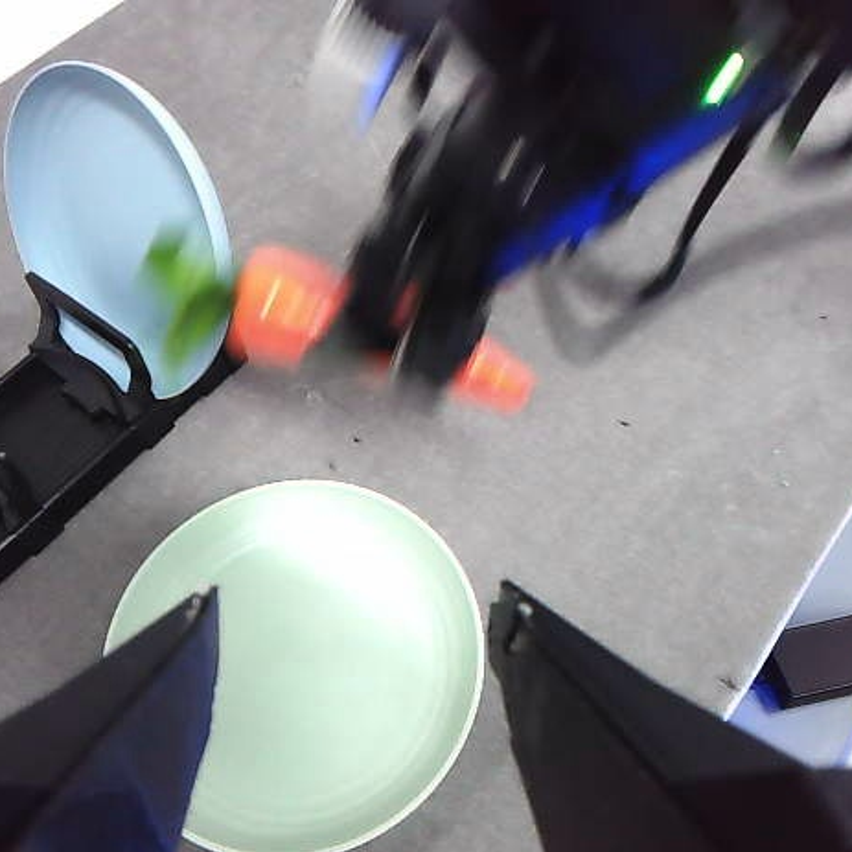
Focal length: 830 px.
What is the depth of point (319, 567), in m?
0.477
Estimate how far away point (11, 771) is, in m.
0.078
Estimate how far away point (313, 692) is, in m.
0.440
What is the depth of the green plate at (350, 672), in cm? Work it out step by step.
Real size ≈ 19.6 cm
Edges: (235, 495), (380, 833)
Apparent size = √((380 - 235)² + (833 - 495)²) = 368 px
Depth = focal length × real size / apparent size = 830 × 19.6 / 368 = 44.2 cm
